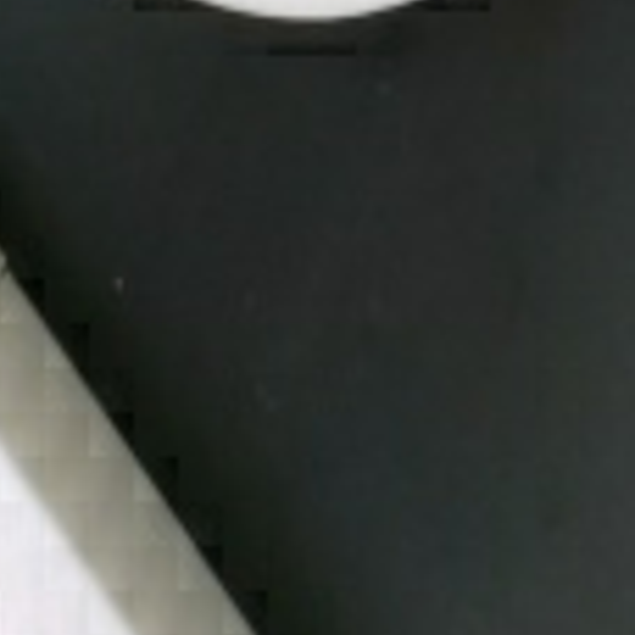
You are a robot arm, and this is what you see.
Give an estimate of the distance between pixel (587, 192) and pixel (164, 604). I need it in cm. approx 9.5 centimeters
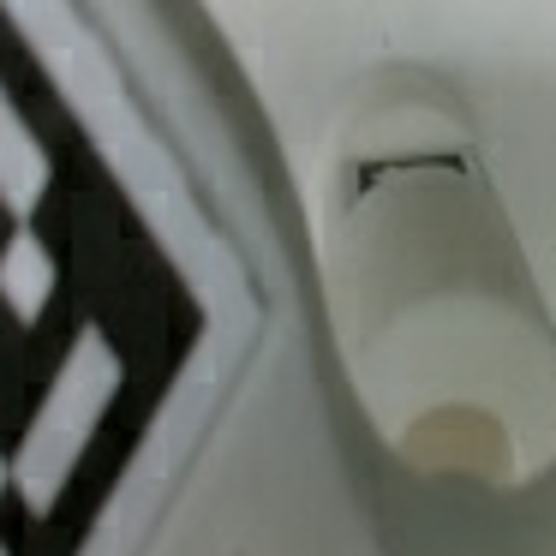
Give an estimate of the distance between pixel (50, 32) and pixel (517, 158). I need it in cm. approx 17.5 centimeters
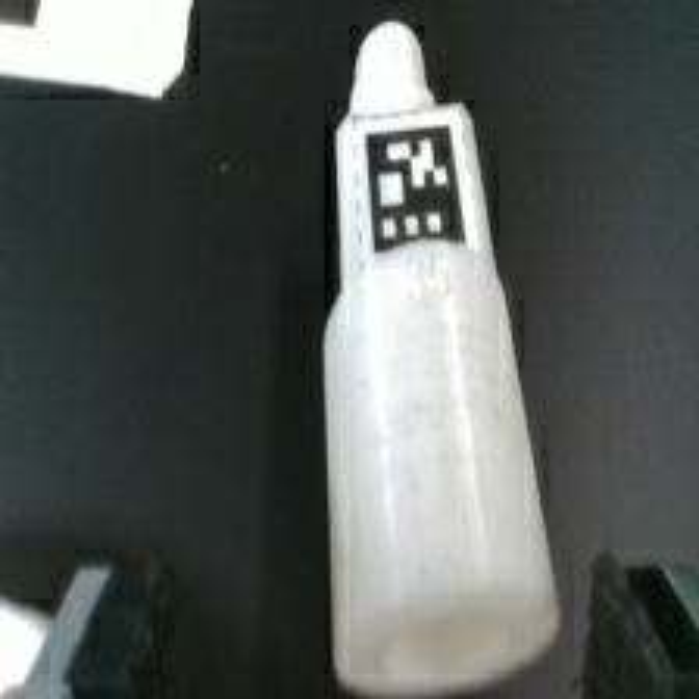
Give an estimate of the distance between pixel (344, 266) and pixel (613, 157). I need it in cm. approx 9.5 centimeters
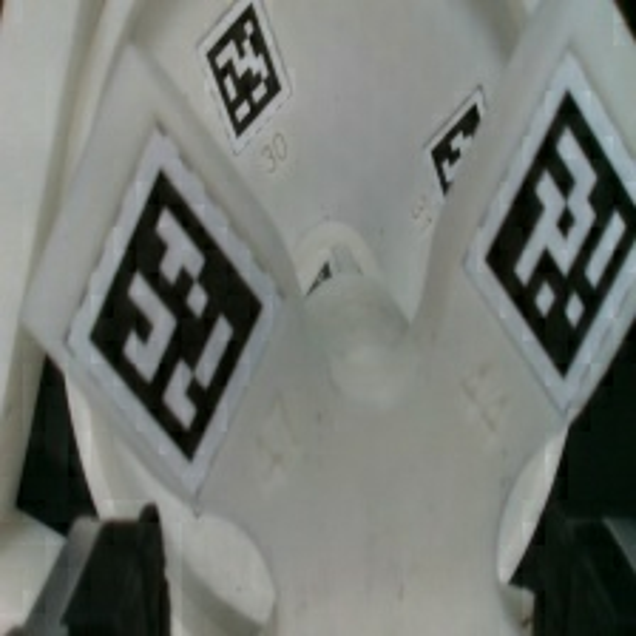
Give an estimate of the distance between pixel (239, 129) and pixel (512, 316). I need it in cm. approx 12.2 centimeters
